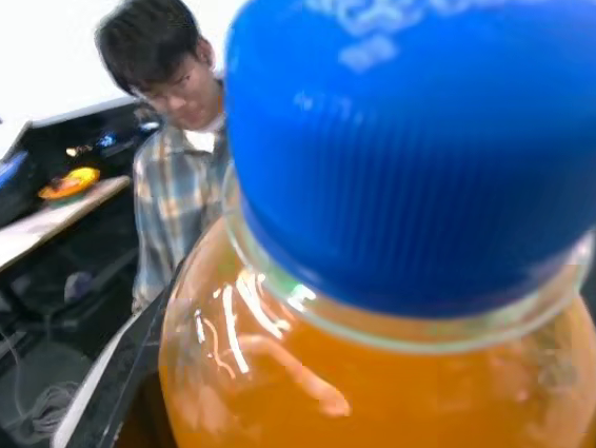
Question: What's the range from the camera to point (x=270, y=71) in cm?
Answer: 6.7 centimetres

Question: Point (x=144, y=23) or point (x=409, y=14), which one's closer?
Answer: Point (x=409, y=14)

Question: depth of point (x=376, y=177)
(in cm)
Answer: 6.2 centimetres

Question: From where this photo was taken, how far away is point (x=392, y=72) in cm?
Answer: 6.3 centimetres

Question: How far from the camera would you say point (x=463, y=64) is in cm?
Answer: 6.3 centimetres

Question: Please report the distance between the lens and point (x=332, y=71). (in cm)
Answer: 6.5 centimetres

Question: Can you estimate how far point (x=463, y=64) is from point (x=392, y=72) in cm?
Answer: 1.1 centimetres

